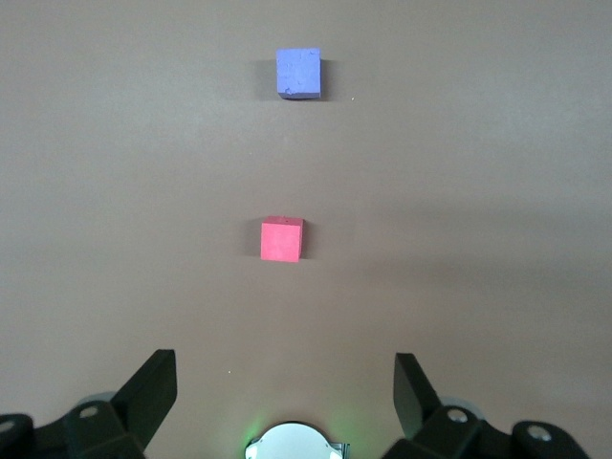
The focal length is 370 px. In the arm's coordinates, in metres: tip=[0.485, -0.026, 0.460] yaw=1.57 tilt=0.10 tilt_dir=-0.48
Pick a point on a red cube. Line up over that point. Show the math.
Red cube: pixel (281, 238)
Where the gripper would land: (316, 220)
Error right in the image ≈ -0.053 m
Error up in the image ≈ -0.018 m
Image right, in the arm's axes = (cos(yaw), sin(yaw)) = (cos(1.57), sin(1.57)) = (0.001, 1.000)
Image up, in the arm's axes = (-sin(yaw), cos(yaw)) = (-1.000, 0.001)
Move = error right * image right + error up * image up = -0.053 * (0.001, 1.000) + (-0.018) * (-1.000, 0.001) = (0.018, -0.053) m
New position = tip + move = (0.485, -0.026) + (0.018, -0.053) = (0.503, -0.079) m
Length of the move = sqrt(0.018^2 + (-0.053)^2) = 0.056 m
Lined up before moving (within 0.02 m)? 0.056 >= 0.02, so no
